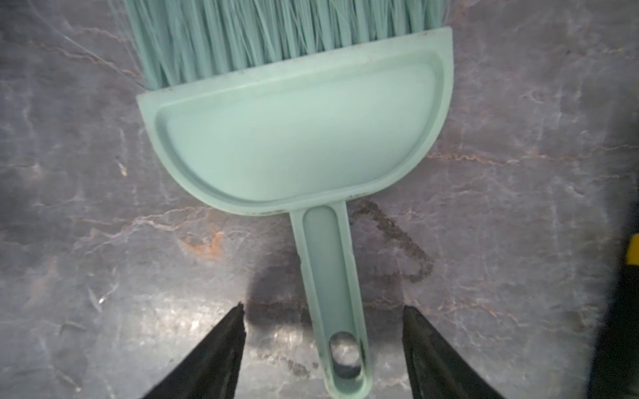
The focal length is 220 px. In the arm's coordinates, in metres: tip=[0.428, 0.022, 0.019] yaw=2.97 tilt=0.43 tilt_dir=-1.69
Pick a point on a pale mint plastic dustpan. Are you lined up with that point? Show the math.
Pale mint plastic dustpan: pixel (294, 136)
Spot straight below the gripper: (321, 314)
Gap right in the picture ≈ -0.012 m
Gap up in the picture ≈ 0.073 m
Picture right, in the arm's axes = (cos(yaw), sin(yaw)) = (cos(2.97), sin(2.97)) = (-0.985, 0.171)
Picture up, in the arm's axes = (-sin(yaw), cos(yaw)) = (-0.171, -0.985)
Move = gap right × picture right + gap up × picture up = -0.012 × (-0.985, 0.171) + 0.073 × (-0.171, -0.985) = (-0.001, -0.074) m
Target = tip + move = (0.428, 0.022) + (-0.001, -0.074) = (0.427, -0.052) m
Length of the move = √((-0.001)² + (-0.074)²) = 0.074 m
Lined up (within 0.02 m)? 0.074 ≥ 0.02, so no
